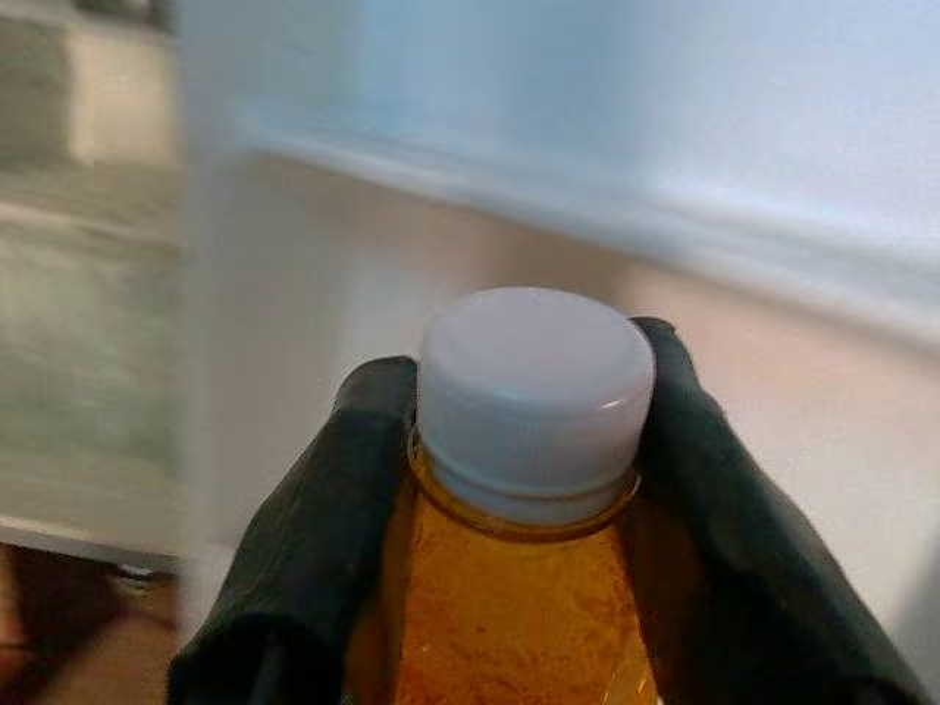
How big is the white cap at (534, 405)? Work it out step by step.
Real size ≈ 2.5 cm
Endpoints: (418, 386), (642, 423)
Size in the image = √((642 − 418)² + (423 − 386)²) = 227 px
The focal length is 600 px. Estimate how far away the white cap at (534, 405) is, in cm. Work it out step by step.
Depth = focal length × real size ÷ size in the image = 600 × 2.5 ÷ 227 = 6.6 cm
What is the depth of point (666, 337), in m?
0.087
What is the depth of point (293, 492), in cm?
6.2
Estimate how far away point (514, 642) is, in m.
0.077
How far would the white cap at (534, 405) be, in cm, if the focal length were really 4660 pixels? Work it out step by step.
Depth = focal length × real size ÷ size in the image = 4660 × 2.5 ÷ 227 = 51.3 cm
